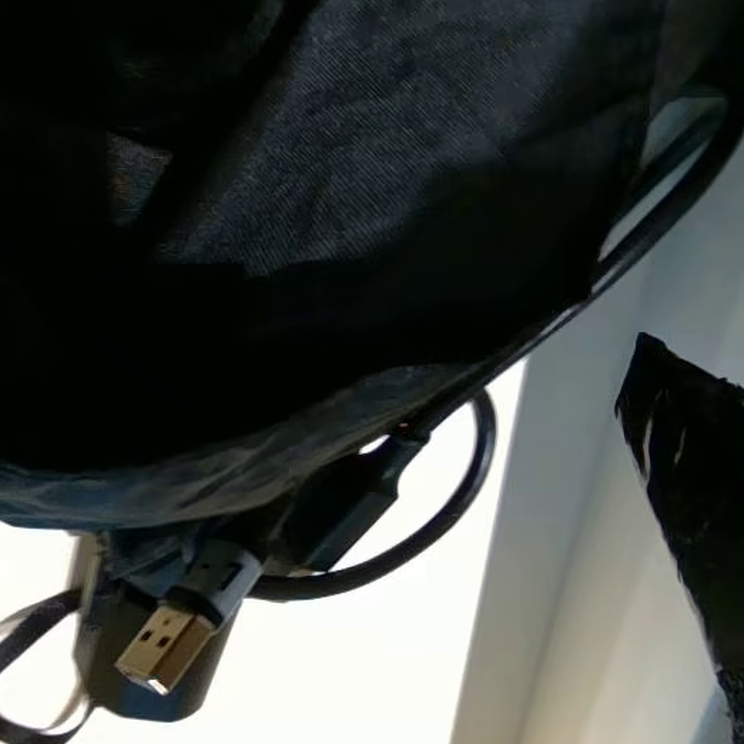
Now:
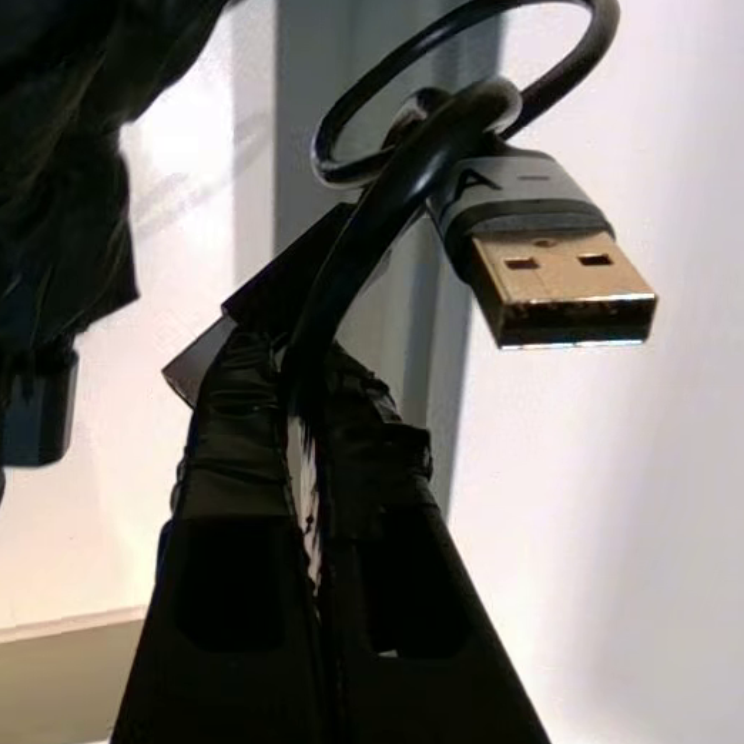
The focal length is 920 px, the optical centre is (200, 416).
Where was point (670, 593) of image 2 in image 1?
out of view
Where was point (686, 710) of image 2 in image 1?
out of view
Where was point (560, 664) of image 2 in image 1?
out of view
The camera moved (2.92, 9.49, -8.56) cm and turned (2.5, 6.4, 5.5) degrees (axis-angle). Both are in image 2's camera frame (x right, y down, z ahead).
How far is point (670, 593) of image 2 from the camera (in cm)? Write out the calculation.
Match in image 1: out of view, so can't triangulate
Estimated depth ≈ 30.8 cm
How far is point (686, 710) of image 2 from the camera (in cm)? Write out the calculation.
Match in image 1: out of view, so can't triangulate
Estimated depth ≈ 34.7 cm
